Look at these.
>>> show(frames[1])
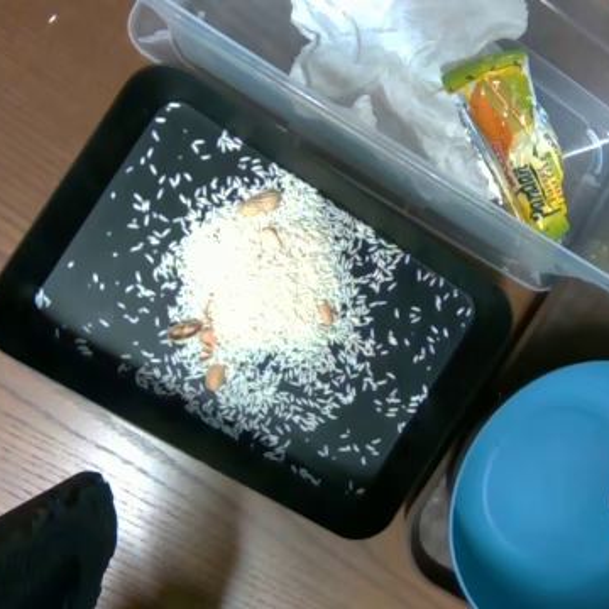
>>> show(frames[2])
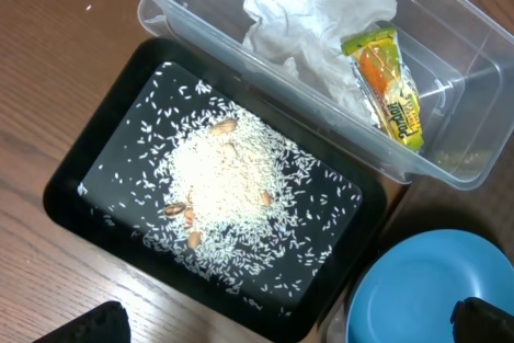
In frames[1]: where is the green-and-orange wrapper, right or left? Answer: right
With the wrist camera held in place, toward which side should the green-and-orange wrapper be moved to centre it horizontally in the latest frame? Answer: left
